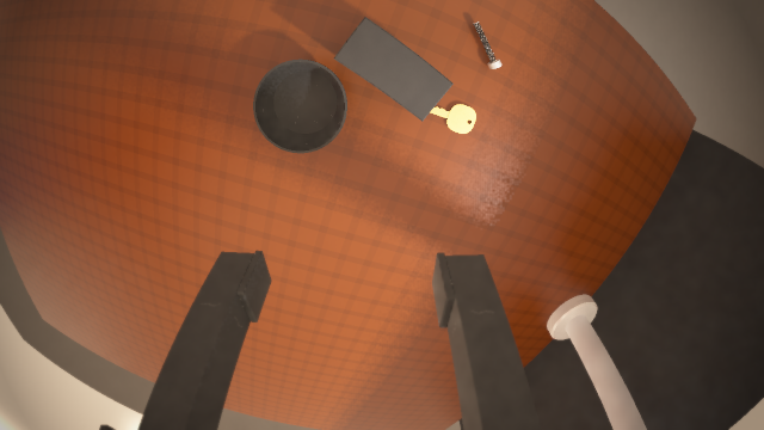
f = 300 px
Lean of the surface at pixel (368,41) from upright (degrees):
90
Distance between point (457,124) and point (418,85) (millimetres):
72
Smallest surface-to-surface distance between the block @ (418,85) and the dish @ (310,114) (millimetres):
9
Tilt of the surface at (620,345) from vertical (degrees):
0
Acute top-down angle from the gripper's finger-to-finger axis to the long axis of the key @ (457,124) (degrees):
17
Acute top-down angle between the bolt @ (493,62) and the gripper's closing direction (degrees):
61
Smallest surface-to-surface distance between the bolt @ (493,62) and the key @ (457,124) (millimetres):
38
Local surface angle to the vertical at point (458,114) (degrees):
89
